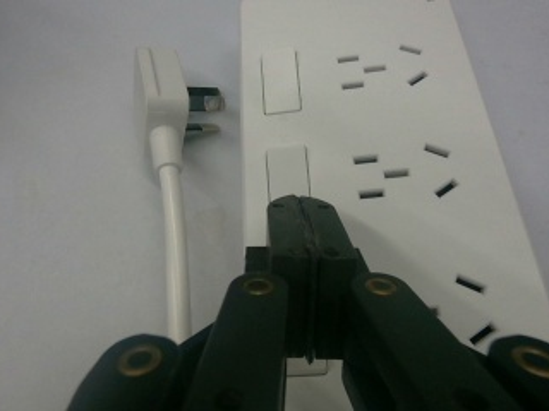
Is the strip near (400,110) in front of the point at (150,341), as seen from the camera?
No.
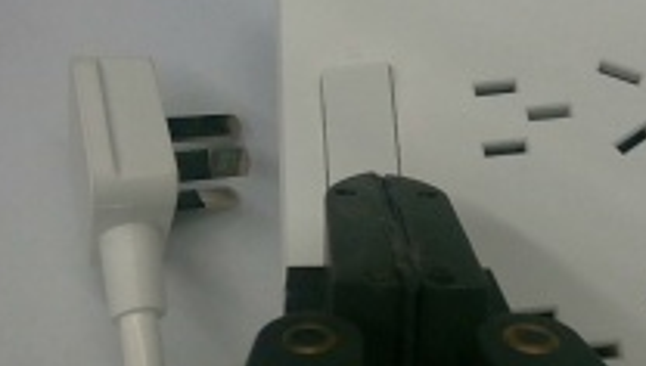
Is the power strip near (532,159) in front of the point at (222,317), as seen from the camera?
Yes.
